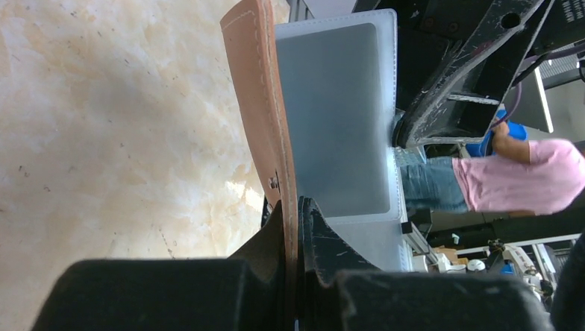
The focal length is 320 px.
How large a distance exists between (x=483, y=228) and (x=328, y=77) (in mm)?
4728

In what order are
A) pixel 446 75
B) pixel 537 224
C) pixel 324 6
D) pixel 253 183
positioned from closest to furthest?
pixel 446 75 → pixel 253 183 → pixel 324 6 → pixel 537 224

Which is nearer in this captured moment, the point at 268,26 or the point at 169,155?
the point at 268,26

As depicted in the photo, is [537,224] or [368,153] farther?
[537,224]

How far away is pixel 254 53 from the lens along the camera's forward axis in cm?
10.2

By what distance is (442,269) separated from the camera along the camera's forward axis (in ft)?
3.03

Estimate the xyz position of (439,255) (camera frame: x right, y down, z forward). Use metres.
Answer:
(0.435, 0.267, 0.946)

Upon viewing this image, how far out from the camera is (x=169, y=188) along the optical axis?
0.25 meters

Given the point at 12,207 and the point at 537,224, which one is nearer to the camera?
the point at 12,207

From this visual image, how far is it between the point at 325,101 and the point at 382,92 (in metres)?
0.03

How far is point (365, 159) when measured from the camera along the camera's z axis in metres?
0.15

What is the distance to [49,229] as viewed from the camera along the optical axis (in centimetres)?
17.2

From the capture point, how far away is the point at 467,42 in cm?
15.2

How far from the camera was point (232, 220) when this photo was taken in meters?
0.30

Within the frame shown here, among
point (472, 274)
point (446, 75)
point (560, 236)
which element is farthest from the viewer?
point (560, 236)

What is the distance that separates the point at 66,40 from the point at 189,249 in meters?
0.16

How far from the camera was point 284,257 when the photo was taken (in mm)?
87

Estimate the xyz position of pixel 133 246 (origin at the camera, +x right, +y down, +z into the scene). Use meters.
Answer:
(-0.103, 0.052, 0.209)

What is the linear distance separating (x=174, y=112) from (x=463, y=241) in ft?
14.96

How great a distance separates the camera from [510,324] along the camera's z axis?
1.19 inches

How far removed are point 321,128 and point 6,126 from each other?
0.16 metres

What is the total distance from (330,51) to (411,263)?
75.9cm

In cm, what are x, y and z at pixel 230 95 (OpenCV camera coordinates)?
(-6.6, -7.5, 34.5)
